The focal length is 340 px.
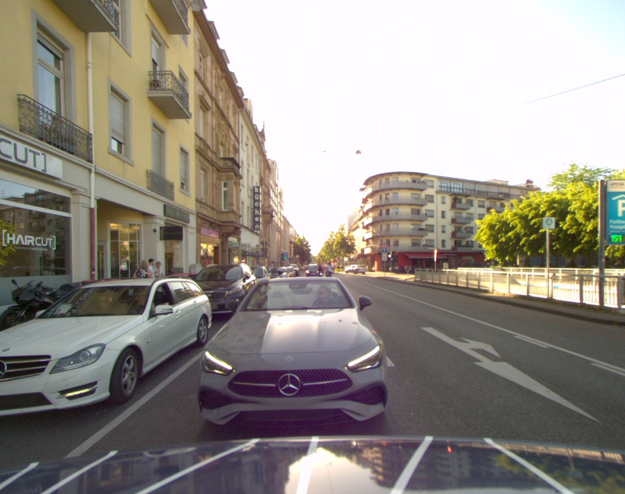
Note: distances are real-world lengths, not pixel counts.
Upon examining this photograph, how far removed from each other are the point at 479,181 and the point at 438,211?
12396mm

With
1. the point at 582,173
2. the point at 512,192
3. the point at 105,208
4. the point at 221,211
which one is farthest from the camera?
the point at 512,192

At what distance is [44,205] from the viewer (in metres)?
11.3

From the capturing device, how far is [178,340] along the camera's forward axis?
5501mm

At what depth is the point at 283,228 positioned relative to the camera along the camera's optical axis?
77.7 m

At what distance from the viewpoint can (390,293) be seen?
1822cm

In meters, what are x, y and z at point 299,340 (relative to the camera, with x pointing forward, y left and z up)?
(3.39, 0.14, -0.96)

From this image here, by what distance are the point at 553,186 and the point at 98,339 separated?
51.5 meters

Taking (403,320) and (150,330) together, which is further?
(403,320)

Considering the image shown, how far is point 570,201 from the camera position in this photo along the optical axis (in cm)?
2672

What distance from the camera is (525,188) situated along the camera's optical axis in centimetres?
7502

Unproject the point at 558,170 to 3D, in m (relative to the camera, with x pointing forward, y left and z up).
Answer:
(44.77, -32.47, 10.01)

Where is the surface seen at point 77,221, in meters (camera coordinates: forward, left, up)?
(9.73, 6.69, 0.71)

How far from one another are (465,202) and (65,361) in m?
72.9

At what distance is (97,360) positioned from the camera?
3.60m

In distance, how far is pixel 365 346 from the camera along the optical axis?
3.36m

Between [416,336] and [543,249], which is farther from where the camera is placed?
[543,249]

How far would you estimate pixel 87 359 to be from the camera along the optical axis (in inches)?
140

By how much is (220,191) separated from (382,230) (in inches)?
1649

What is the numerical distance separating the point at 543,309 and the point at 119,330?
1285cm

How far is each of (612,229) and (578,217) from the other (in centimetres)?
1799

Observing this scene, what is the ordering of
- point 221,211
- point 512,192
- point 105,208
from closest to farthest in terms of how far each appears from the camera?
point 105,208 → point 221,211 → point 512,192

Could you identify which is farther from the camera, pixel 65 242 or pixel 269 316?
pixel 65 242
